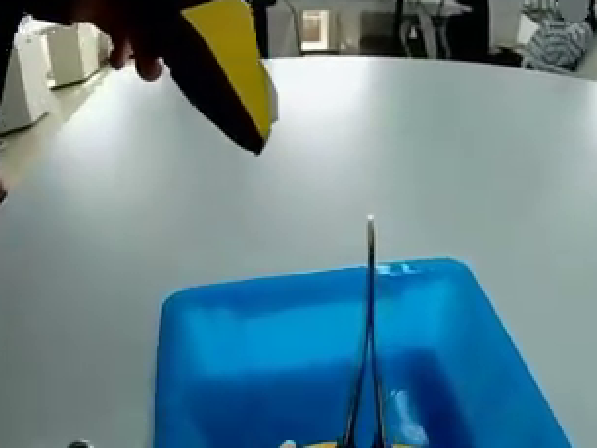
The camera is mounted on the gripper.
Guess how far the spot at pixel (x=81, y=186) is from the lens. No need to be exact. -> 34 centimeters
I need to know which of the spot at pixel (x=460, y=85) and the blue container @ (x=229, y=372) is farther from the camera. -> The spot at pixel (x=460, y=85)
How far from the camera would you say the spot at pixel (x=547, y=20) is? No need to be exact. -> 164 centimeters
